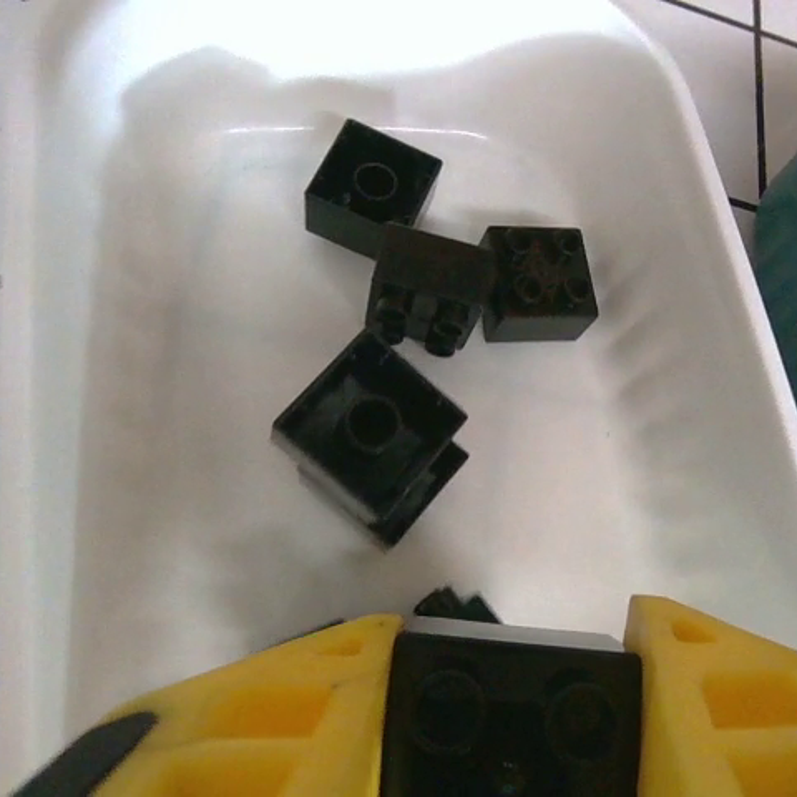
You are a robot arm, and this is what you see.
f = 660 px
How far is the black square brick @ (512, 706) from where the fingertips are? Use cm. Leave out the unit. 1.9
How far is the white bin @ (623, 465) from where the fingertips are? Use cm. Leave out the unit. 12.1
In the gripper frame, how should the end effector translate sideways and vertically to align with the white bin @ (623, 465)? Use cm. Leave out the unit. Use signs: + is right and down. 4.1, 3.7
